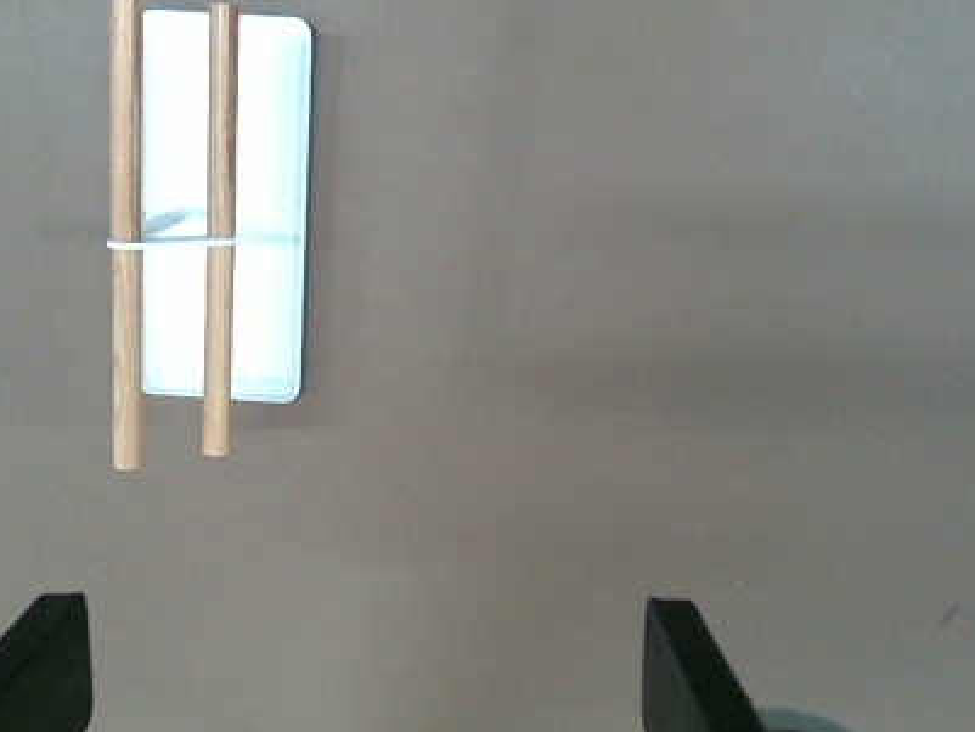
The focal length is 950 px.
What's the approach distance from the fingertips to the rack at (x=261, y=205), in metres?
around 0.425 m
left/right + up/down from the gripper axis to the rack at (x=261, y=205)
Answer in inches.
left by 3.6 in / up by 3.3 in
